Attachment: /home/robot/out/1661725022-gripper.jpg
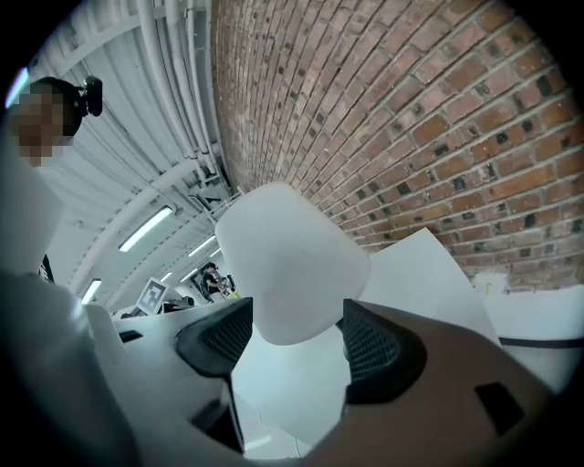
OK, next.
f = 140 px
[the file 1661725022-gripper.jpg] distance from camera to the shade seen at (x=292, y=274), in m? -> 0.142 meters from the camera.
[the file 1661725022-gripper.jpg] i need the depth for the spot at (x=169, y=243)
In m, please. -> Estimated at 3.477 meters.
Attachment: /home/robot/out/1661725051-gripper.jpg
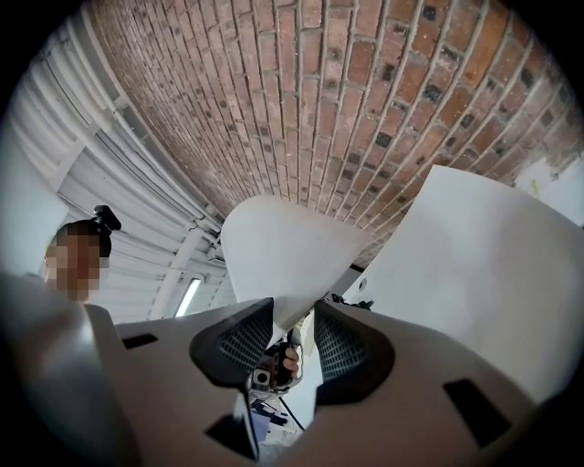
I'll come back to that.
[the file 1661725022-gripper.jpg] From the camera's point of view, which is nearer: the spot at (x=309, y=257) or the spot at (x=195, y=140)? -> The spot at (x=309, y=257).
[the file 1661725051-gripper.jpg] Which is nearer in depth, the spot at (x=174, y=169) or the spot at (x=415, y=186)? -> Going with the spot at (x=415, y=186).
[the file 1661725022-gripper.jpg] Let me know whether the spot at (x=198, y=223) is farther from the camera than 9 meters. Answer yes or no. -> no
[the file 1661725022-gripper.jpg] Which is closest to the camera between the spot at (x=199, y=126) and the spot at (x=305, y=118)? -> I'd say the spot at (x=305, y=118).
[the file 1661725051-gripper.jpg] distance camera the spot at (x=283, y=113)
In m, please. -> 0.371 meters or so.
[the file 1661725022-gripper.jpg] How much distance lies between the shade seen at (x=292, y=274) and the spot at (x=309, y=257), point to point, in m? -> approx 0.025 meters
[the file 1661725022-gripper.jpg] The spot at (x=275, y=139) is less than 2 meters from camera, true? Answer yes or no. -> yes
